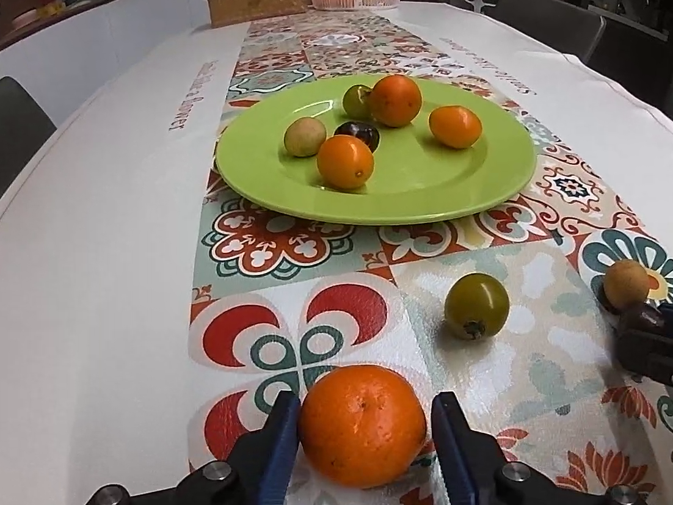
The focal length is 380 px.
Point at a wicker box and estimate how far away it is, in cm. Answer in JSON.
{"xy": [256, 2], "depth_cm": 68.1}
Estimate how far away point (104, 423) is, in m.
0.130
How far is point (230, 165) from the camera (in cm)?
21.0
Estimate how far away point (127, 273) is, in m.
0.184
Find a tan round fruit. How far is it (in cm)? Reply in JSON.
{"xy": [625, 283], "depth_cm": 15.0}
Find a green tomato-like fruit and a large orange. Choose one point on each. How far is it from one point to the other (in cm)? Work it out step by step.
Green tomato-like fruit: pixel (476, 305), depth ≈ 13.9 cm
Large orange: pixel (363, 425), depth ≈ 10.2 cm
Gap in the image plane ≈ 5.5 cm
Depth gap = 13.9 − 10.2 = 3.7 cm
Straight-line distance = √(gap in the image plane² + depth gap²) = √(5.5² + 3.7²) = 6.6 cm
